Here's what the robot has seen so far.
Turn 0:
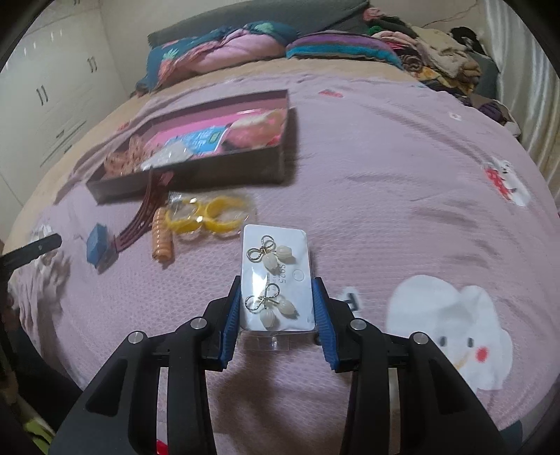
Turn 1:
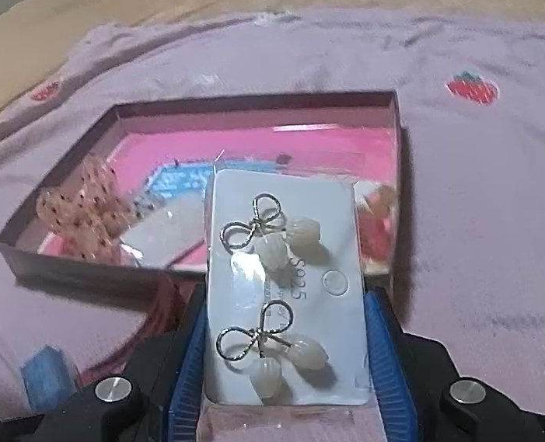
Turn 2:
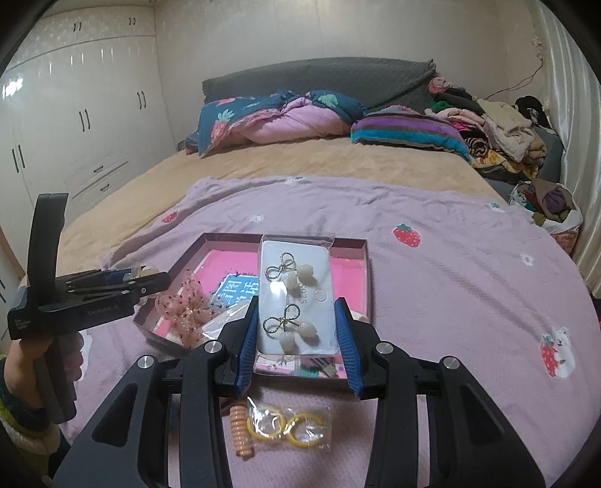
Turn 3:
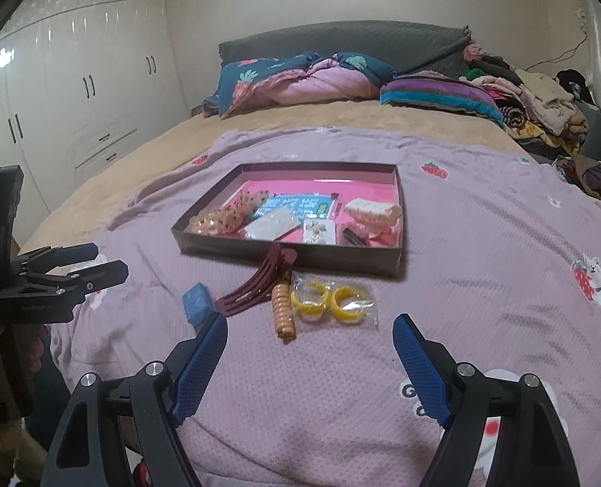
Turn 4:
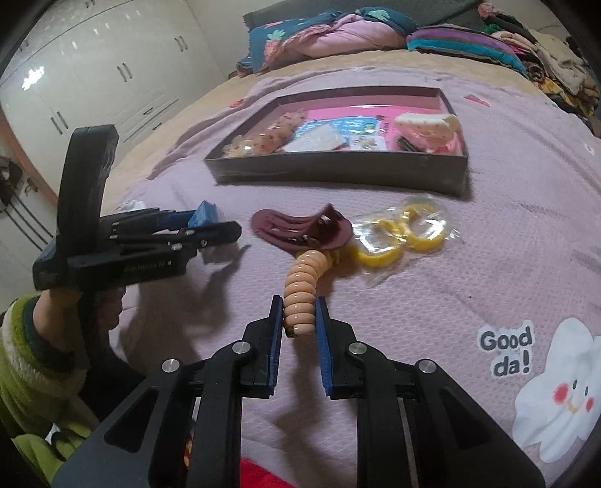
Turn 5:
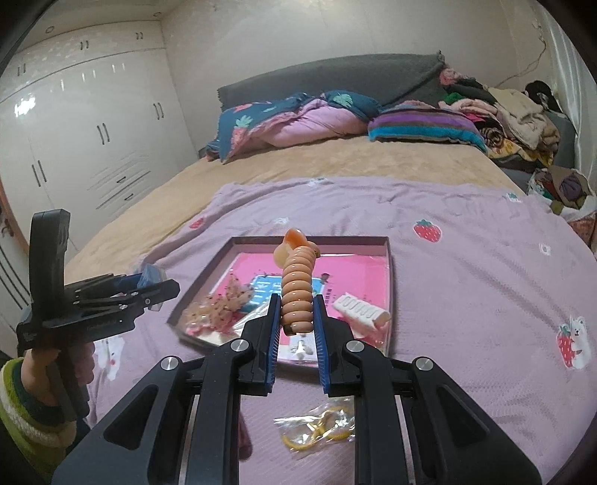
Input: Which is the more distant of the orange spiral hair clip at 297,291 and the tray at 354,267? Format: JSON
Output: {"value": "tray"}
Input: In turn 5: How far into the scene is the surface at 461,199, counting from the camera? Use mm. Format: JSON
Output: {"value_mm": 448}
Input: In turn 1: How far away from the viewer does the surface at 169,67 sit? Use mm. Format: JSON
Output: {"value_mm": 610}
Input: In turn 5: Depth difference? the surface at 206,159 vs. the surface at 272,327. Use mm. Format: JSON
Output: {"value_mm": 1540}
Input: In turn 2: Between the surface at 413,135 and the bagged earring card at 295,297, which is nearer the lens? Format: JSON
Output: {"value": "bagged earring card at 295,297"}
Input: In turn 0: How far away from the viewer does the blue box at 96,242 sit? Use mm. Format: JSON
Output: {"value_mm": 160}
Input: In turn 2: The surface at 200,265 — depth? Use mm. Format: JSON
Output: {"value_mm": 402}
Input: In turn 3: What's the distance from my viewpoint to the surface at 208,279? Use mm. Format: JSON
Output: {"value_mm": 297}
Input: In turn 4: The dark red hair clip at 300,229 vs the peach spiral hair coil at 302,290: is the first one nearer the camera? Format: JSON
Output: {"value": false}
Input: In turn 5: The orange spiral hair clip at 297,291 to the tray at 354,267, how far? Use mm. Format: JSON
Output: {"value_mm": 259}
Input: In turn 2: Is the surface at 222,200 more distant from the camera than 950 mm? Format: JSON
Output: {"value": false}
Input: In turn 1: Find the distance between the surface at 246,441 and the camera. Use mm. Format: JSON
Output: {"value_mm": 237}
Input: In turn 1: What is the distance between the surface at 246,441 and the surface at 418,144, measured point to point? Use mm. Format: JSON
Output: {"value_mm": 285}
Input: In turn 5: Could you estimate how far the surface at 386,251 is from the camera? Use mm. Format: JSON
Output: {"value_mm": 358}
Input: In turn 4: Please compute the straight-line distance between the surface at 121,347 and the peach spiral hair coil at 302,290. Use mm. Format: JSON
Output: {"value_mm": 238}
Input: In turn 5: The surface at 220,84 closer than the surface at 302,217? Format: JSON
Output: {"value": false}
